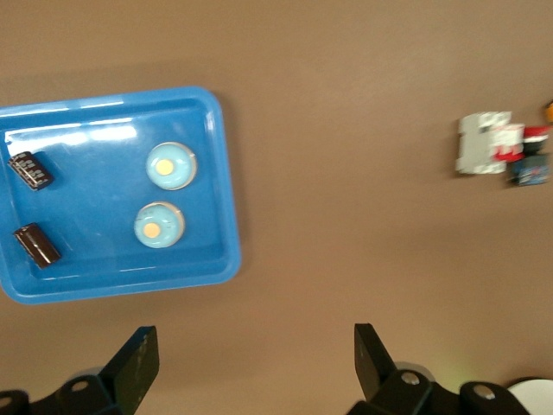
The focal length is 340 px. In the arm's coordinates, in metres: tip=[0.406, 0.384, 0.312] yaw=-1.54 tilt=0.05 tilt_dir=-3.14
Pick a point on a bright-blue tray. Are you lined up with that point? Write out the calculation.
Bright-blue tray: pixel (92, 143)
Spot straight below the gripper: (268, 213)
Gap right in the picture: about -0.237 m
Gap up in the picture: about 0.102 m
Picture right, in the arm's axes = (cos(yaw), sin(yaw)) = (cos(-1.54), sin(-1.54)) = (0.031, -1.000)
Picture up, in the arm's axes = (-sin(yaw), cos(yaw)) = (1.000, 0.031)
Move = gap right * picture right + gap up * picture up = -0.237 * (0.031, -1.000) + 0.102 * (1.000, 0.031) = (0.095, 0.240) m
Target = tip + move = (0.406, 0.384) + (0.095, 0.240) = (0.501, 0.624) m
Length of the move = sqrt(0.095^2 + 0.240^2) = 0.258 m
Lined up (within 0.02 m)? 0.258 >= 0.02, so no
